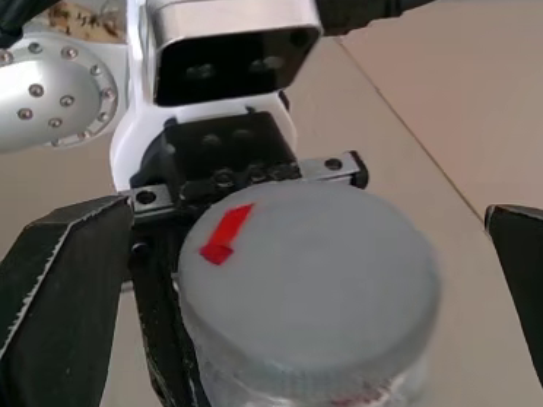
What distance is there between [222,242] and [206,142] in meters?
0.062

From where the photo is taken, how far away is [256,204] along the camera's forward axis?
0.122m

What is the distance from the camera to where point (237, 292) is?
4.16 inches

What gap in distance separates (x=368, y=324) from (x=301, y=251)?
0.020 meters

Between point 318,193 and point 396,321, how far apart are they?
35 millimetres

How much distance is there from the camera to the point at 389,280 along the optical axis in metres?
0.107

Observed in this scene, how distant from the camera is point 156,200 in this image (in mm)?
163

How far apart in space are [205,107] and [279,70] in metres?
0.030

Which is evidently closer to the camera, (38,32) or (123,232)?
(123,232)

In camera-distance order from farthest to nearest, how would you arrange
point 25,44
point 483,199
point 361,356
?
point 483,199 > point 25,44 > point 361,356

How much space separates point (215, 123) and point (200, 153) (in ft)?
0.045

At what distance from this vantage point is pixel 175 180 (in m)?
0.162

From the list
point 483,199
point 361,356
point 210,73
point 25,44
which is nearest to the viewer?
point 361,356

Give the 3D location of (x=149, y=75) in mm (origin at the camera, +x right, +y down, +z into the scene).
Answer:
(-31, -33, 147)

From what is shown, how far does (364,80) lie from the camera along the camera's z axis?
574 mm

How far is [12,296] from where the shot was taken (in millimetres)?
65

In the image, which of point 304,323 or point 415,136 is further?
point 415,136

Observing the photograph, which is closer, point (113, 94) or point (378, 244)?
point (378, 244)

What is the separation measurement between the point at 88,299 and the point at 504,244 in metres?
0.068

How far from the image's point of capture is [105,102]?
24.1 centimetres

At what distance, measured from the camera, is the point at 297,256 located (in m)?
0.112

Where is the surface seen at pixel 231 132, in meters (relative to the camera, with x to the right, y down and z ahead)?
(-0.012, -0.022, 0.175)

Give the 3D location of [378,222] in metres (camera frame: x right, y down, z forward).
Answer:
(0.022, 0.004, 0.119)
